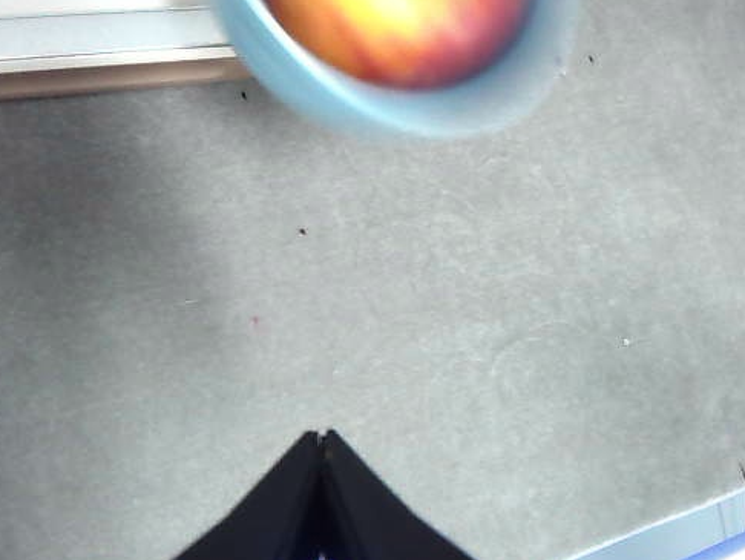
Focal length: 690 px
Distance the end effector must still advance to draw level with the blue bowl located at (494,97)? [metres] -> 0.153 m
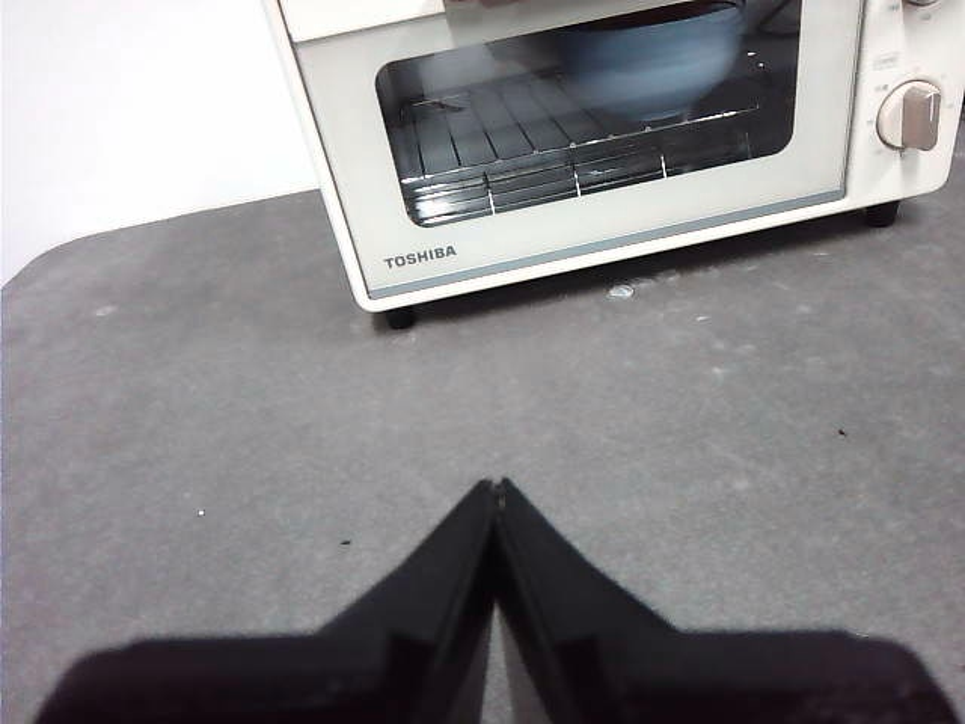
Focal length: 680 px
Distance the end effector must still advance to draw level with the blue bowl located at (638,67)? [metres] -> 0.278 m
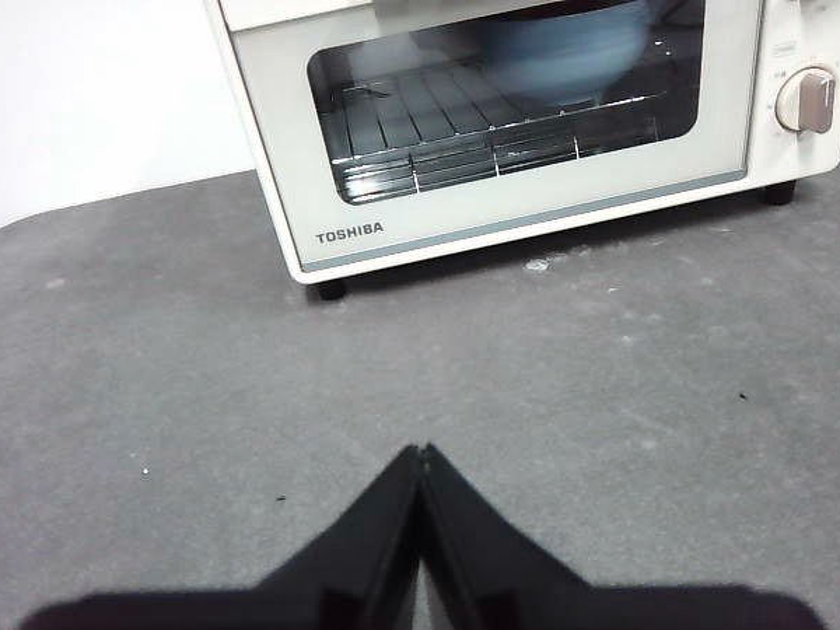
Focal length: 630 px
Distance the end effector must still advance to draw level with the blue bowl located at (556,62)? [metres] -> 0.278 m
